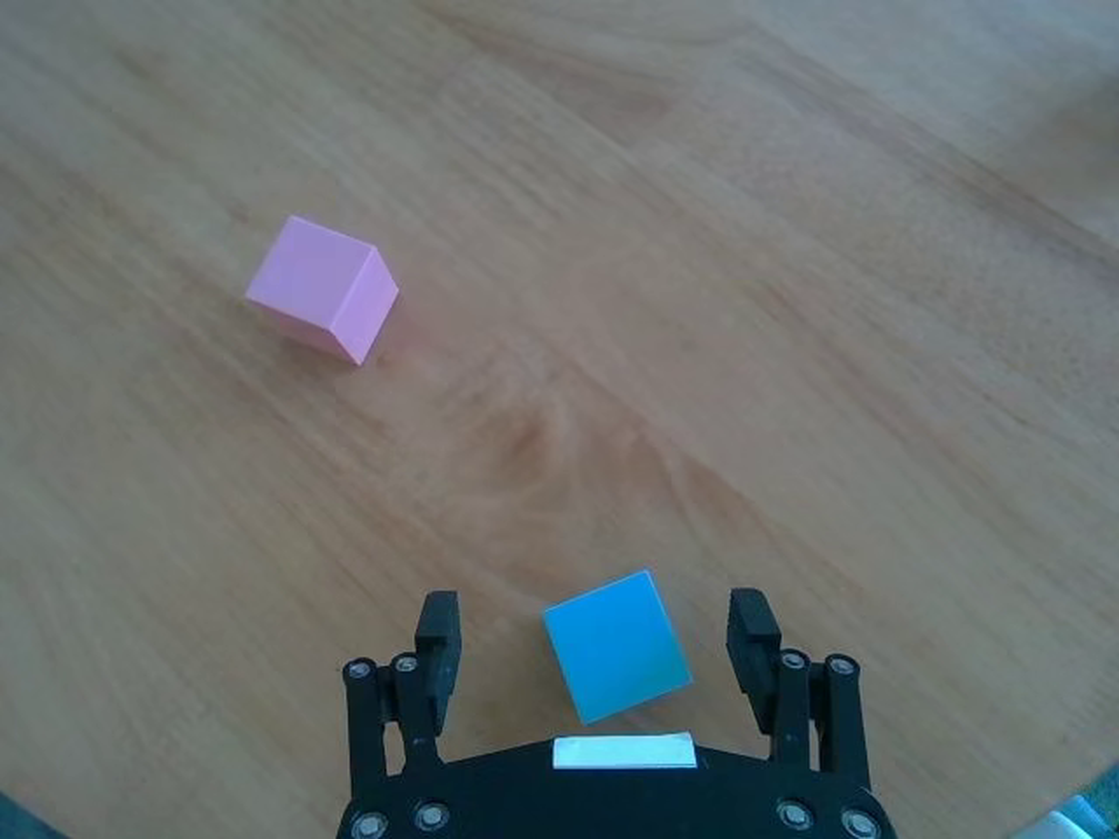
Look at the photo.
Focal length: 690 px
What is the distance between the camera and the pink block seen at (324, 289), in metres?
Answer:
0.204 metres
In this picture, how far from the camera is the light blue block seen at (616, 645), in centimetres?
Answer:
17.5 centimetres
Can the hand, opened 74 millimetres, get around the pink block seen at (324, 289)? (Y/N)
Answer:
Y
